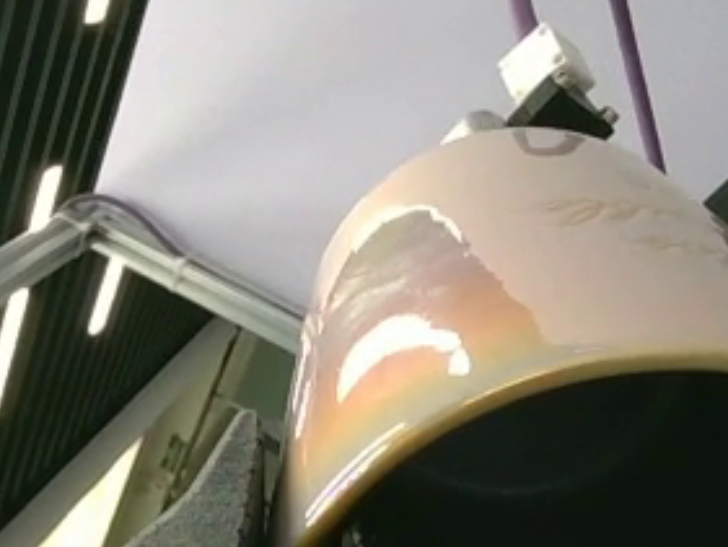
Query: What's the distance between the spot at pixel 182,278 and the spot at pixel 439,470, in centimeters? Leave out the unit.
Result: 66.6
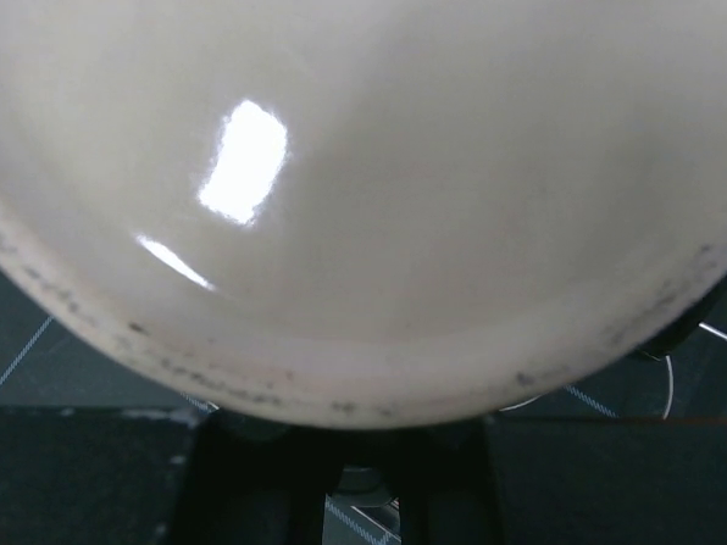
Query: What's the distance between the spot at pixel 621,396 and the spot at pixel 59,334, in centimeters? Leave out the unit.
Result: 29.6
